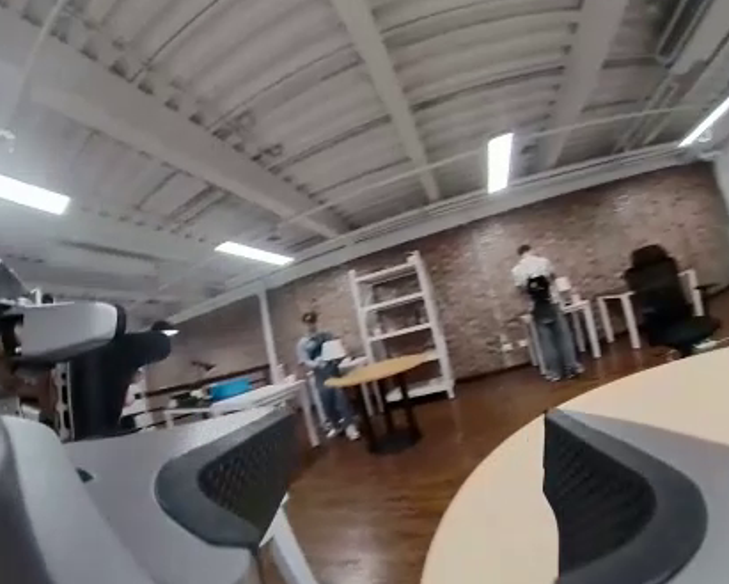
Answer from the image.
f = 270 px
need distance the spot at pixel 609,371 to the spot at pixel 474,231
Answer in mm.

2728 millimetres

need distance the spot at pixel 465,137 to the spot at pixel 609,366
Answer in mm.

3193 millimetres

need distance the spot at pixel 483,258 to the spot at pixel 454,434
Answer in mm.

2635 millimetres

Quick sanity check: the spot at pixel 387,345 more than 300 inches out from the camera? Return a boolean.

False

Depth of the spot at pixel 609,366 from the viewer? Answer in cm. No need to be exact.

221 centimetres

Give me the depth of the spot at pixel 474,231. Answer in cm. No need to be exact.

388 centimetres

